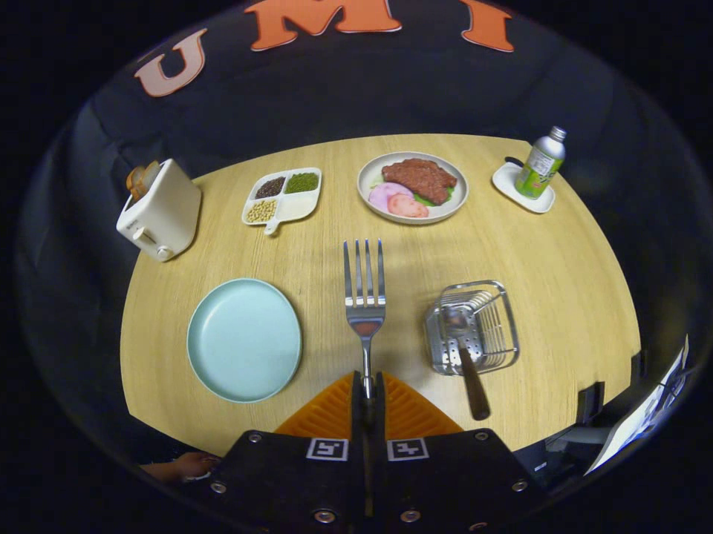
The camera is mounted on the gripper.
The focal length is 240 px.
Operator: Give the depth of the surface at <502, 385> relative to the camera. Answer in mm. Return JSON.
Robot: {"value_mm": 252}
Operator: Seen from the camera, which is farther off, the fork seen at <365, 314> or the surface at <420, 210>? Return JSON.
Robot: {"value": "surface at <420, 210>"}
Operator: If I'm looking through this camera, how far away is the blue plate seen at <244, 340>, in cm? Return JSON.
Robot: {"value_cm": 34.0}
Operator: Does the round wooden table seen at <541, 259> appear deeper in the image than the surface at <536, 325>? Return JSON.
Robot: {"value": true}
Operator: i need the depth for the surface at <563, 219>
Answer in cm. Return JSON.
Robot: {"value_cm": 36.5}
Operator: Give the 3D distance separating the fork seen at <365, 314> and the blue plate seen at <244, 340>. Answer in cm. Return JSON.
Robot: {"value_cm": 28.1}
